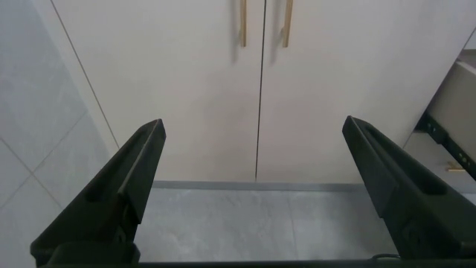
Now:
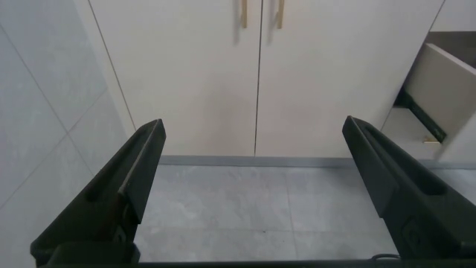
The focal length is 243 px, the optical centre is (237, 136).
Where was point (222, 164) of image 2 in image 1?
[219, 188]
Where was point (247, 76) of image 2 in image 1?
[247, 99]
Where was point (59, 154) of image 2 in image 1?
[16, 205]
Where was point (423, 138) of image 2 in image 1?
[446, 164]
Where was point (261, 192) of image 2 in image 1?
[262, 221]
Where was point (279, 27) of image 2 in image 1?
[285, 45]
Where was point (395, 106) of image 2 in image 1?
[416, 130]
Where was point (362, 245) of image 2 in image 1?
out of view
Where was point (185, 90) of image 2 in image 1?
[175, 114]
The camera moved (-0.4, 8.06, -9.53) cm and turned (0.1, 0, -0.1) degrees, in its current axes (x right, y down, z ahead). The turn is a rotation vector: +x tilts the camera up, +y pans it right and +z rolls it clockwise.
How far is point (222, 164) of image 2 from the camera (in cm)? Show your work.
Match in image 1: (219, 188)
Lens distortion: small
Without the rotation = (219, 188) rotated by (-0.1, 0, 0.1) degrees = (219, 188)
Disparity in y = 188 - 164 = 24 px
Pixels from centre = 188 - 136 = 52 px
Depth = (focal length · move down - pixels from centre · move ahead) / disparity = (243 · 8.06 - 52 · (-9.53)) / 24 = (1958.58 - (-495.56)) / 24 = 2454.14 / 24 = 102.3 cm
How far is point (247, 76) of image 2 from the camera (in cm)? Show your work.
Match in image 1: (247, 99)
Lens distortion: small
Without the rotation = (247, 99) rotated by (-0.1, 0, 0.1) degrees = (247, 99)
Disparity in y = 99 - 76 = 23 px
Pixels from centre = 99 - 136 = -37 px
Depth = (focal length · move down - pixels from centre · move ahead) / disparity = (243 · 8.06 - (-37) · (-9.53)) / 23 = (1958.58 - 352.61) / 23 = 1605.97 / 23 = 69.8 cm
